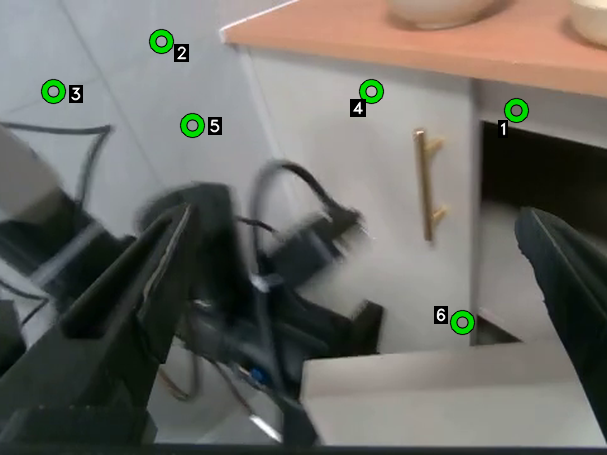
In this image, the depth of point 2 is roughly 59.3 cm.
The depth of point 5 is 66.5 cm.
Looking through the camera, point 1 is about 33.7 cm away.
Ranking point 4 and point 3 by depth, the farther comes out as point 3.
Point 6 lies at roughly 59.0 cm from the camera.
